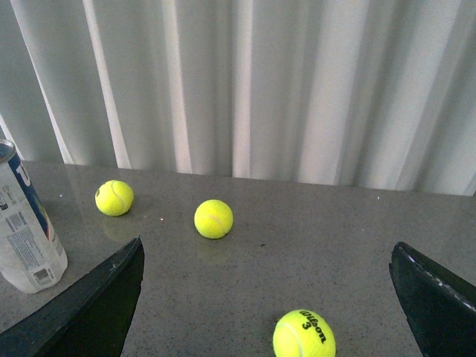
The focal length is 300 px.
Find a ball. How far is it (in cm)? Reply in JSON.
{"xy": [303, 335], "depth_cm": 30.5}
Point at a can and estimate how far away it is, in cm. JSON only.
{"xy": [26, 230], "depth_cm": 36.6}
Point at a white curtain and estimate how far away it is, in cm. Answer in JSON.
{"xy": [245, 81], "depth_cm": 59.6}
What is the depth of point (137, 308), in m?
0.403
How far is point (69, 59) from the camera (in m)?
0.632
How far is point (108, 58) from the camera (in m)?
0.593
